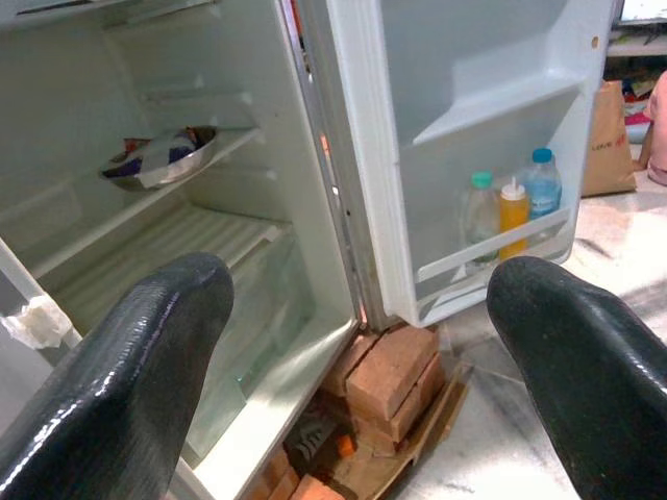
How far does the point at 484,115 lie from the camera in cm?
59.7

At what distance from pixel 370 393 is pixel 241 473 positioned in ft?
0.856

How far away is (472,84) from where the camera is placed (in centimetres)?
62.7

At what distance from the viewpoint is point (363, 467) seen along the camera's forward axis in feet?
2.810

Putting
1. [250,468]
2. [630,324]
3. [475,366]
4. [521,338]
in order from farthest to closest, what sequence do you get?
[475,366] > [250,468] > [521,338] > [630,324]

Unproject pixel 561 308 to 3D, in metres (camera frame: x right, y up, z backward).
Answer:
(0.040, -0.011, -0.075)

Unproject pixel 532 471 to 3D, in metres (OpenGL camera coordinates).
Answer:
(0.375, -0.425, -0.803)

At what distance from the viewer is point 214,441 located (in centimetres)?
67.1

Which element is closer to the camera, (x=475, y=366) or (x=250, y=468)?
(x=250, y=468)

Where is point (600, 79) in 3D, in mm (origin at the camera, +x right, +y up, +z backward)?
(392, 249, -620)

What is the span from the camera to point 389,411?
30.52 inches

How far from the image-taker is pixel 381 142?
0.562 m

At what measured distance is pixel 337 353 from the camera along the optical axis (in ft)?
2.647

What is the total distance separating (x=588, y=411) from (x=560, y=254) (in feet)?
2.636

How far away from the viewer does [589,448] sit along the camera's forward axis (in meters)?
0.068

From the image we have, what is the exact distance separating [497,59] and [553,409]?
25.82 inches

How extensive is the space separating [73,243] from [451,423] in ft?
2.589

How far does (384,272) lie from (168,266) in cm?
66.2

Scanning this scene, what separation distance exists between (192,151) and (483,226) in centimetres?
48.1

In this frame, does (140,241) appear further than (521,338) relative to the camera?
Yes

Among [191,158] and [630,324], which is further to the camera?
[191,158]

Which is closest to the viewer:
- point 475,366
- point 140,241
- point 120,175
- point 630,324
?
point 630,324

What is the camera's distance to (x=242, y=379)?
71.0cm
